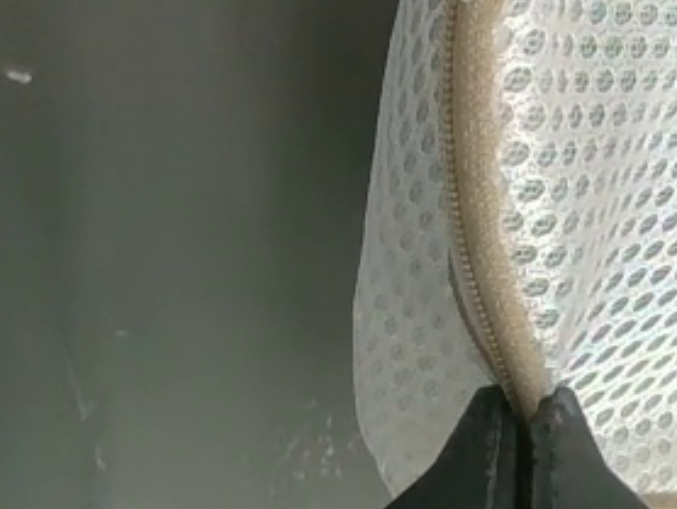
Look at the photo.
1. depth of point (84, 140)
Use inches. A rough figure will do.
8 in
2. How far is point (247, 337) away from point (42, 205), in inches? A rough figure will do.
2 in
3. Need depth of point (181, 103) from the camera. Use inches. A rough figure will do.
8 in
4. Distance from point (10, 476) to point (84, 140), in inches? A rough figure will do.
3 in
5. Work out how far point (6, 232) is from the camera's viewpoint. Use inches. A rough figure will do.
8 in
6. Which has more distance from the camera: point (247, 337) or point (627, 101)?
point (247, 337)
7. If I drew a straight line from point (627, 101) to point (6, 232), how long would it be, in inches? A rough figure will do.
5 in
